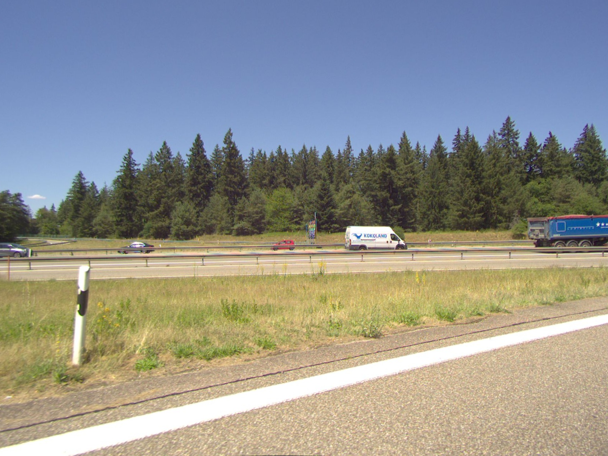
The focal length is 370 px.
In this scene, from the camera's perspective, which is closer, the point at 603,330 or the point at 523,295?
the point at 603,330

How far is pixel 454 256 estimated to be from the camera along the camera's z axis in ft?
101

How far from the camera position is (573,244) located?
1223 inches

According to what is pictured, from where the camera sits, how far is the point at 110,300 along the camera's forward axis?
7817 millimetres

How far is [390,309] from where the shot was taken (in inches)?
275

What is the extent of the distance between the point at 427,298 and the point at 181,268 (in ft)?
58.4

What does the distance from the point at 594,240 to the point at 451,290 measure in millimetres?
37438

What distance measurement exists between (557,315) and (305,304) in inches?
175

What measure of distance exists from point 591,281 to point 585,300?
3815 millimetres

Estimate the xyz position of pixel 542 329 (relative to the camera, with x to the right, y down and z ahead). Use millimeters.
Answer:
(3611, 1485, 5859)

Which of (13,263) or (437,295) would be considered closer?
(437,295)

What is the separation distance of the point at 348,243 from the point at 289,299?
3125 cm

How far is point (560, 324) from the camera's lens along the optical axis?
20.4 feet

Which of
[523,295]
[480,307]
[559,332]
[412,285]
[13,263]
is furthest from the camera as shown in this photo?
[13,263]

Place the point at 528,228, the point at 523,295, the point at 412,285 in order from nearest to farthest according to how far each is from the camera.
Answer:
1. the point at 523,295
2. the point at 412,285
3. the point at 528,228

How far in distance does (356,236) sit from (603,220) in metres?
23.3

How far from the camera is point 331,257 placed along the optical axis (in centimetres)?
3145

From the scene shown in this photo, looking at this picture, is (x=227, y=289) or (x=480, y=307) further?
(x=227, y=289)

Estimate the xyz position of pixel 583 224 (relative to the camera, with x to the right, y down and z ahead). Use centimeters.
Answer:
(2651, -28, 3703)

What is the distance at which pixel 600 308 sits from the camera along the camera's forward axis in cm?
759

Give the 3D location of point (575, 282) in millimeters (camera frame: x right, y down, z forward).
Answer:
(7909, 1540, 11352)

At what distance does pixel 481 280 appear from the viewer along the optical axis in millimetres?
11354

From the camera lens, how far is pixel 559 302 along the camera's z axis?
8.41 metres
